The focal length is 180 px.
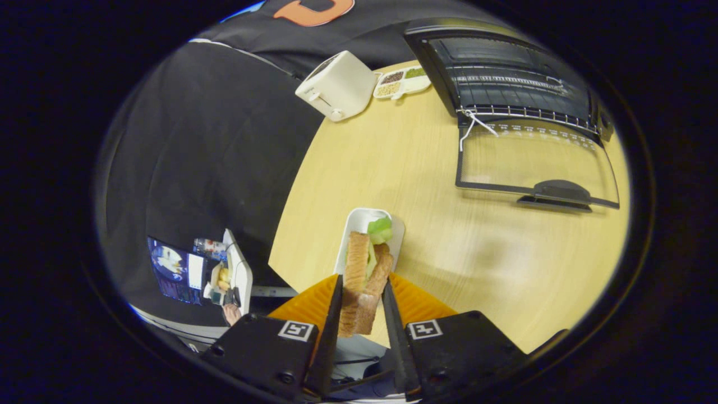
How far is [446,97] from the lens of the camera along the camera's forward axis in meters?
0.202

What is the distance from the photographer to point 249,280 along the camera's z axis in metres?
0.544

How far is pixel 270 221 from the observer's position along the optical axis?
0.943m

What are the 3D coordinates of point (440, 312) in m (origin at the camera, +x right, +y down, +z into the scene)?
(0.042, 0.065, 0.079)

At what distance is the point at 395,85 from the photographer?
1.156ft

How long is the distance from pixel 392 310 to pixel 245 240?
3.403 feet

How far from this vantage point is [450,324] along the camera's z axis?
2.39 inches

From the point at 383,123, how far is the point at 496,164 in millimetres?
255

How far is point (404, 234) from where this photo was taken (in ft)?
0.879

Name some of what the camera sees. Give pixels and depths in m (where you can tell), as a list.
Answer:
- white plate (359,221): 0.273 m
- rack (527,112)
- toaster oven (505,73)
- wooden table (392,163): 0.318 m
- sandwich (364,280): 0.122 m
- door handle (555,193)

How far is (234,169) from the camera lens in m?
0.708

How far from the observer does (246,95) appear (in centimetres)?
56.6

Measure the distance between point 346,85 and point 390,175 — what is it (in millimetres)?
263

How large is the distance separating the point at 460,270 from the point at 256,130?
3.175 feet

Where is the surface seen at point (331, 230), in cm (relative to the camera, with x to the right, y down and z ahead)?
(-6.3, 4.8, 35.9)

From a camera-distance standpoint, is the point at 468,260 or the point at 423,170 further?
the point at 423,170

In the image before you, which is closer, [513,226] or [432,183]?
[513,226]
